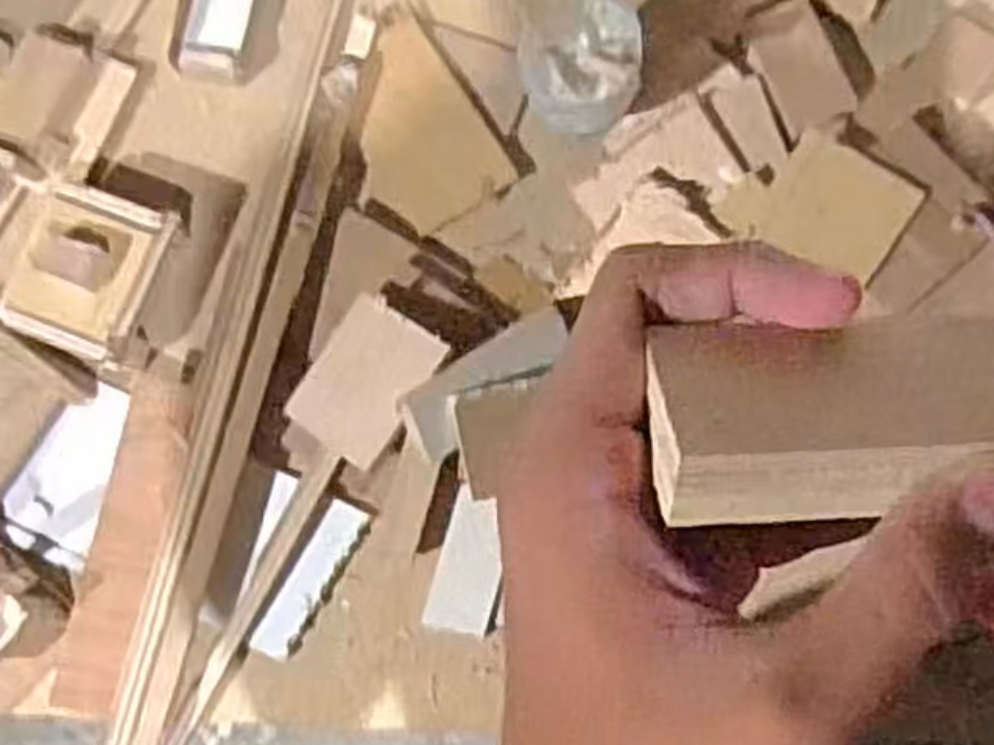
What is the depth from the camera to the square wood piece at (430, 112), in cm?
70.3
